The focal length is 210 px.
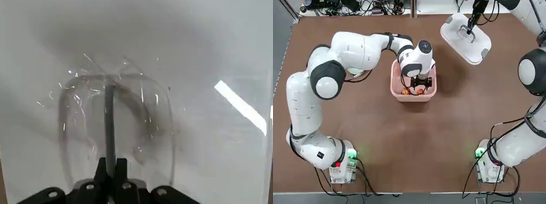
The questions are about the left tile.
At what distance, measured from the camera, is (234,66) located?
0.518 ft

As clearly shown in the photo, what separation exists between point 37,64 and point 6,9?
0.154 feet

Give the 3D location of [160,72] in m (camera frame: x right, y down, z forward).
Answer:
(0.019, -0.023, 0.165)

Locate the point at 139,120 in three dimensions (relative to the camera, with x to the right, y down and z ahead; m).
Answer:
(0.002, 0.015, 0.176)

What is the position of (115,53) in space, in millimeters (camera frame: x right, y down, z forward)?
(-16, -38, 164)

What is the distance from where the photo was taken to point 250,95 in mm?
161

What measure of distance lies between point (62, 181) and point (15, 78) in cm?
9.7

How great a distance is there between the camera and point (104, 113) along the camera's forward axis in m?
0.17

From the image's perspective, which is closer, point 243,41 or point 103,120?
point 243,41

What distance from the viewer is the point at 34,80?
17.0 cm

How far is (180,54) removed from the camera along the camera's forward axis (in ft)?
0.53

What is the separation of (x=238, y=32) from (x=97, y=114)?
0.403ft

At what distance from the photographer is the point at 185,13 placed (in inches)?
5.98

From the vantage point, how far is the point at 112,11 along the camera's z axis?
6.05 inches

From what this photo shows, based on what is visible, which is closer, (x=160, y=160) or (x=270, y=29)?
(x=270, y=29)

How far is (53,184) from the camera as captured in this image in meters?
0.19

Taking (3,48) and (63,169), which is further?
(63,169)

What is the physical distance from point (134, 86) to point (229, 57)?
0.07 meters

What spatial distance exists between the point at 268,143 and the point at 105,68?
140 millimetres

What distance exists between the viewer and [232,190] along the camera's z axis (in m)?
0.18
